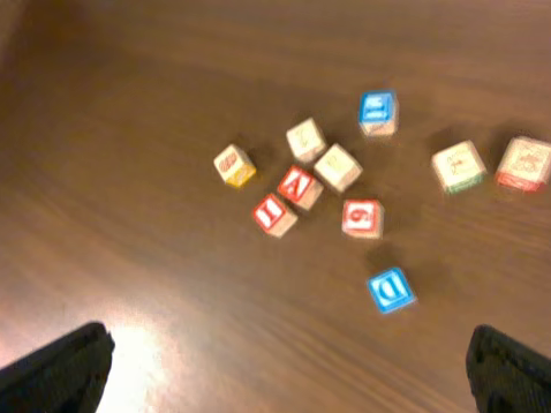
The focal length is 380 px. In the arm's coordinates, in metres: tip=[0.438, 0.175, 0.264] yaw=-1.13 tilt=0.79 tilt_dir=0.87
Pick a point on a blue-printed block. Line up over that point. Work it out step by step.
Blue-printed block: pixel (394, 295)
Spot straight below the gripper: (405, 320)
Offset right in the picture ≈ -0.004 m
Offset up in the picture ≈ 0.020 m
Picture right, in the arm's axes = (cos(yaw), sin(yaw)) = (cos(-1.13), sin(-1.13)) = (0.427, -0.904)
Picture up, in the arm's axes = (-sin(yaw), cos(yaw)) = (0.904, 0.427)
Move = offset right × picture right + offset up × picture up = -0.004 × (0.427, -0.904) + 0.020 × (0.904, 0.427) = (0.016, 0.012) m
New position = tip + move = (0.438, 0.175) + (0.016, 0.012) = (0.454, 0.187) m
Length of the move = √(0.016² + 0.012²) = 0.02000 m
Lined up before the move (within 0.02 m)? 0.02000 ≥ 0.02, so no
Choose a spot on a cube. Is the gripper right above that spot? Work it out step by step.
Cube: pixel (458, 163)
Spot straight below the gripper: (405, 320)
Offset right in the picture ≈ 0.057 m
Offset up in the picture ≈ 0.130 m
Picture right, in the arm's axes = (cos(yaw), sin(yaw)) = (cos(-1.13), sin(-1.13)) = (0.427, -0.904)
Picture up, in the arm's axes = (-sin(yaw), cos(yaw)) = (0.904, 0.427)
Move = offset right × picture right + offset up × picture up = 0.057 × (0.427, -0.904) + 0.130 × (0.904, 0.427) = (0.142, 0.004) m
New position = tip + move = (0.438, 0.175) + (0.142, 0.004) = (0.580, 0.179) m
Length of the move = √(0.142² + 0.004²) = 0.142 m
Lined up (within 0.02 m)? 0.142 ≥ 0.02, so no
